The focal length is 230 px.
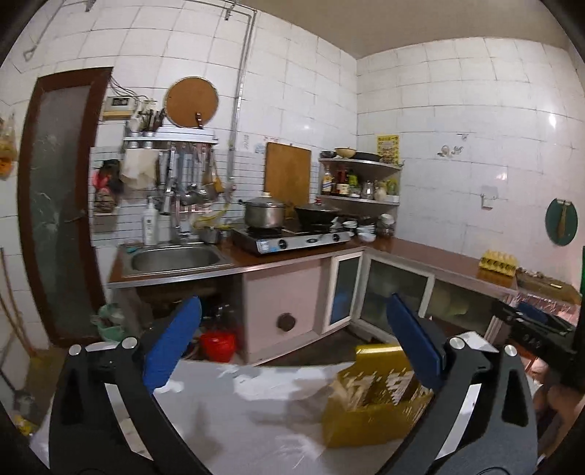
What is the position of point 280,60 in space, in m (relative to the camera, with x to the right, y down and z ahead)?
(-0.097, -1.427, 1.471)

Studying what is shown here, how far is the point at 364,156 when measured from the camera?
1.764 m

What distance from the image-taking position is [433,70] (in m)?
1.349

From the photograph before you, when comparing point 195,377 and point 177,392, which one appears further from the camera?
point 195,377

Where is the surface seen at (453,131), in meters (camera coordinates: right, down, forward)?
(1.319, -0.833, 1.364)

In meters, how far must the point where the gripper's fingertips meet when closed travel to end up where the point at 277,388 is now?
0.339

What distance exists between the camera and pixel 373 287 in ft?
5.032

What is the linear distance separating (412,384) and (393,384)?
3.5cm

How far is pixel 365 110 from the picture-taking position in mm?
2039

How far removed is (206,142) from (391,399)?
144.8cm

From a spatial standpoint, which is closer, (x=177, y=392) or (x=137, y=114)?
(x=177, y=392)

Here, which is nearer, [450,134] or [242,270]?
[242,270]

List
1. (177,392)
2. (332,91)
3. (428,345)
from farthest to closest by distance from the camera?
(332,91)
(177,392)
(428,345)

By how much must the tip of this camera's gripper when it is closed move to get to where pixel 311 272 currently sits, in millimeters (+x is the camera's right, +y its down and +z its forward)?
(115, 205, 1222)

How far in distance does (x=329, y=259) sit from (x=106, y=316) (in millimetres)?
1392

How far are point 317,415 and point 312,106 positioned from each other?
2.051 meters

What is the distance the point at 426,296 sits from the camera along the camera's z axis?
117.2cm

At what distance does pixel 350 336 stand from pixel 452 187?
144.8 centimetres

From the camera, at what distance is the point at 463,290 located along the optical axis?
1.011 m

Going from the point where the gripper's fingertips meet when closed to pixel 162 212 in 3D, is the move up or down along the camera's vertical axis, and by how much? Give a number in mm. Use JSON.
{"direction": "up", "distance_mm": 131}

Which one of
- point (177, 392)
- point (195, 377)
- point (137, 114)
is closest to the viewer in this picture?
point (177, 392)

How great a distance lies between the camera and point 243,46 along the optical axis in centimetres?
125.7

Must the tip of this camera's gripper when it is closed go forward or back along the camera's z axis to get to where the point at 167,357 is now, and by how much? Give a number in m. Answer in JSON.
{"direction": "back", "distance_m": 0.061}

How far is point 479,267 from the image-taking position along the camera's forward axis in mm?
1111

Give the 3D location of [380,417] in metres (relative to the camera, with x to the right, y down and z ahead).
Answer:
(0.113, 0.239, 0.202)

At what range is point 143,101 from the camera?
0.971 metres

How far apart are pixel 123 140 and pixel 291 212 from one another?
4.196ft
